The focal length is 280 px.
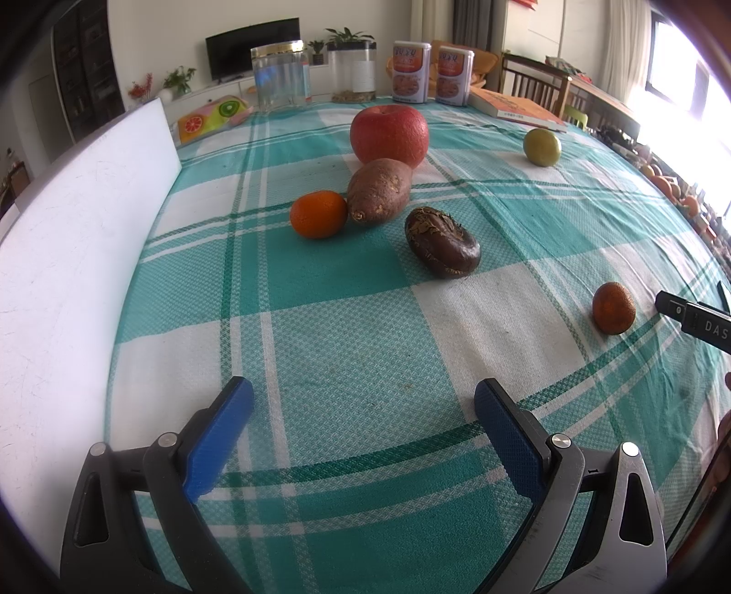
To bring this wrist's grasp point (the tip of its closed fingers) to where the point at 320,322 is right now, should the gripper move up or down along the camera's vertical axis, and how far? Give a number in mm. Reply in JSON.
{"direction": "up", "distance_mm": 25}

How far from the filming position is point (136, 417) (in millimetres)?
99

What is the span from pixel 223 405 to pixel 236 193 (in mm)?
189

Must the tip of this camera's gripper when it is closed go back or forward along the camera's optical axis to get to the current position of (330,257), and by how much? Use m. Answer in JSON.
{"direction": "forward", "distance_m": 0.030}

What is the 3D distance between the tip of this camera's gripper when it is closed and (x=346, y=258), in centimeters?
6.7

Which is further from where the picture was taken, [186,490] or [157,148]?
[157,148]

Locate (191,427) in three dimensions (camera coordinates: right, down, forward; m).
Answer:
(-0.054, 0.040, 0.071)

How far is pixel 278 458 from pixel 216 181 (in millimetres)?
247

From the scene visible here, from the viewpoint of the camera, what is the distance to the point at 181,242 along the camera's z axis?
17.5cm

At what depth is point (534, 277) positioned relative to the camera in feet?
0.495

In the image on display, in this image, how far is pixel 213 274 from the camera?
154 mm

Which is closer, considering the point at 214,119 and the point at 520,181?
the point at 520,181

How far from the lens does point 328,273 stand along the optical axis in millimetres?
153

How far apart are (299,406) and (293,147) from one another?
10.60 inches

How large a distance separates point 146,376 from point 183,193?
191 mm

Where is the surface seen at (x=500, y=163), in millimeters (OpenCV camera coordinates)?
(148, -149, 251)

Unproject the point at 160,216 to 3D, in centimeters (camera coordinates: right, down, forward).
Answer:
(-18.3, -7.8, 20.0)

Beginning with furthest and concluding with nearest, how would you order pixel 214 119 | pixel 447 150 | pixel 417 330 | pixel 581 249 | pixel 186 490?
1. pixel 214 119
2. pixel 447 150
3. pixel 581 249
4. pixel 417 330
5. pixel 186 490

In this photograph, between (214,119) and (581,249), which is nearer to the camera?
(581,249)

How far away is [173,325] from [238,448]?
80 mm

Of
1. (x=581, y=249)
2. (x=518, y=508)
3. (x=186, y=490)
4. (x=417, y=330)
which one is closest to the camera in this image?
(x=186, y=490)

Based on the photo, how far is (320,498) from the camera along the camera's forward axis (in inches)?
3.43

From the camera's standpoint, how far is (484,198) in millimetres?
202

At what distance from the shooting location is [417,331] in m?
0.131

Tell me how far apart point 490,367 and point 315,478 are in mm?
90

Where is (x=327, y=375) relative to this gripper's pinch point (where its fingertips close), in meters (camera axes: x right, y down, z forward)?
(-0.015, -0.003, -0.012)

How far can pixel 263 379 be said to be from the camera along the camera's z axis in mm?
116
